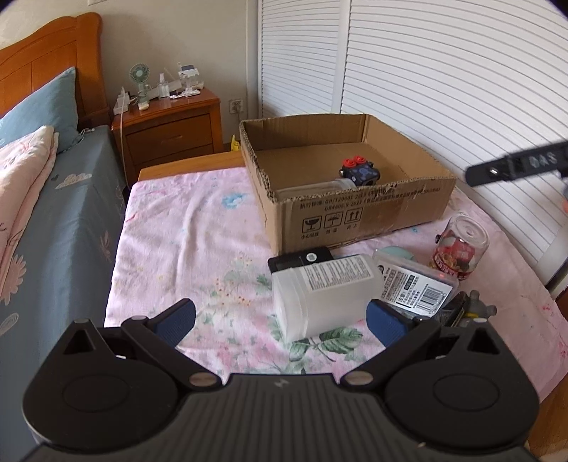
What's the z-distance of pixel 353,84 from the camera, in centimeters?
71.1 centimeters
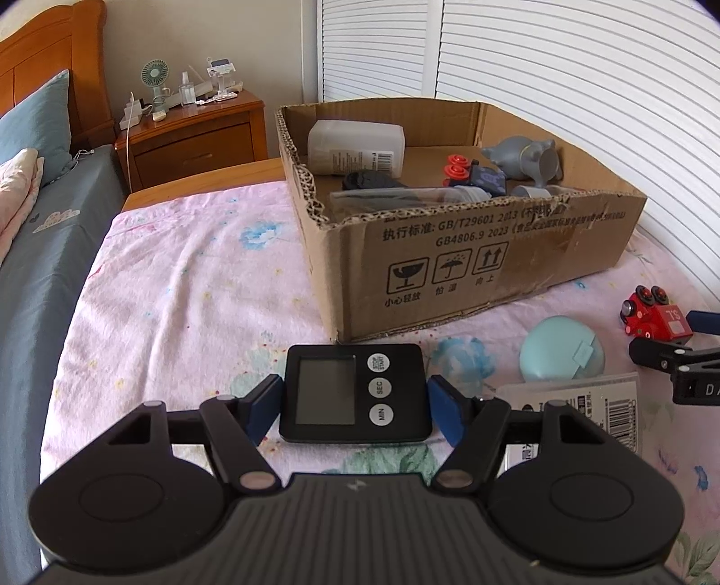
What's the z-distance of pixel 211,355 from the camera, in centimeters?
17.6 centimeters
